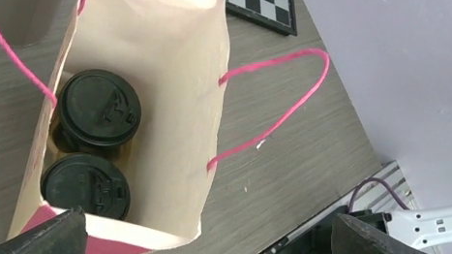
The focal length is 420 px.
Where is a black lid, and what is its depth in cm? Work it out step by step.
Pixel: (99, 106)
Opposite edges: (90, 146), (109, 71)
Size in pixels = sqrt((109 - 90)^2 + (146 - 71)^2) = 77 px
Actual size ≈ 8.8 cm
Depth = focal length * actual size / size in pixels = 420 * 8.8 / 77 = 48.0 cm
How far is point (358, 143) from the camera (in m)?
0.853
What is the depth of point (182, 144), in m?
0.372
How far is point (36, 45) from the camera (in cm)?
54.2
